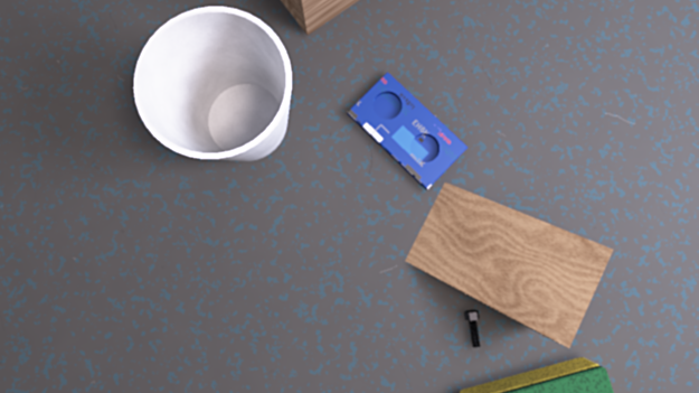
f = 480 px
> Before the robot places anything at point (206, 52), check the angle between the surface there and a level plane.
82°
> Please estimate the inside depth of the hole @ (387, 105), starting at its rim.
6mm
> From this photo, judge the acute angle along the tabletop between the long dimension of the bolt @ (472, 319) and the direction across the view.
83°
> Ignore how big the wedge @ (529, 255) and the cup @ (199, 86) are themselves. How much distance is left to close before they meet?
126mm
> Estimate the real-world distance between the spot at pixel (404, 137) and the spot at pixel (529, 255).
122mm
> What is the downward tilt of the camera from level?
86°
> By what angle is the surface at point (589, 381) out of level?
0°
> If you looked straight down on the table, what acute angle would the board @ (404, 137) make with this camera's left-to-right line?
45°
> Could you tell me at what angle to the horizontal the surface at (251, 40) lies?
82°
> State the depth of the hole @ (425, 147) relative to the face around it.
6mm
